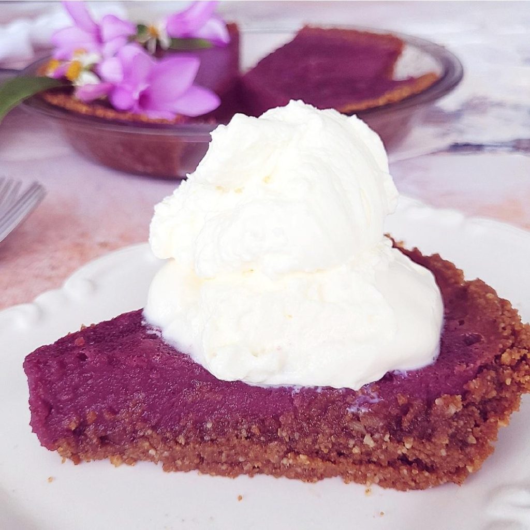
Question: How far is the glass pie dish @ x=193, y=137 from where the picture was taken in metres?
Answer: about 0.473 meters

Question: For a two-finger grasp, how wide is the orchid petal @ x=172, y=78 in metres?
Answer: about 0.020 meters

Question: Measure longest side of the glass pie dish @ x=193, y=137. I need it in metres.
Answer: about 0.207 meters

